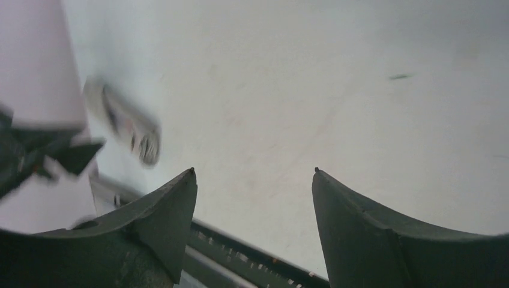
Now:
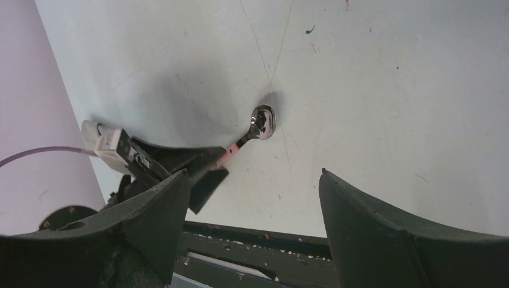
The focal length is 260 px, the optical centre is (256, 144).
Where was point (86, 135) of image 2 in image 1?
[88, 96]
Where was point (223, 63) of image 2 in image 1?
[277, 74]
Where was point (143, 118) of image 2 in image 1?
[160, 98]
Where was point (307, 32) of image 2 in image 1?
[396, 78]
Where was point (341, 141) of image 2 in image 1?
[397, 206]
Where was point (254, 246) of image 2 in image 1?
[260, 265]
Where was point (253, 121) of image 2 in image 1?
moved
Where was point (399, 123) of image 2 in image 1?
[477, 214]
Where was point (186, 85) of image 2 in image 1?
[222, 82]
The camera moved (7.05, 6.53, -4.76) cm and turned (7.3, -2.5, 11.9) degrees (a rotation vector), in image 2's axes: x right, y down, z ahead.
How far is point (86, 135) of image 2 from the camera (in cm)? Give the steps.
In image 1: (88, 96)
Lens distortion: small
Corrected for the turn = (88, 96) rotated by (-7.3, 2.5, -11.9) degrees = (102, 163)
Shift in y = 163 - 135 = 28 px
Pixels from centre = 163 - 144 = 19 px
Depth = (focal length × move down - pixels from centre × move ahead) / shift = (260 × 6.53 - 19 × (-4.76)) / 28 = (1697.8 - (-90.44)) / 28 = 1788.24 / 28 = 63.9 cm
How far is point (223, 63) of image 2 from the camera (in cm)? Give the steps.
In image 1: (277, 74)
Lens distortion: small
Corrected for the turn = (277, 74) rotated by (-7.3, 2.5, -11.9) degrees = (276, 104)
Shift in x = 276 - 223 = 53 px
Pixels from centre = 276 - 256 = 20 px
Depth = (focal length × move right - pixels from centre × move ahead) / shift = (260 × 7.05 - 20 × (-4.76)) / 53 = (1833 - (-95.2)) / 53 = 1928.2 / 53 = 36.4 cm
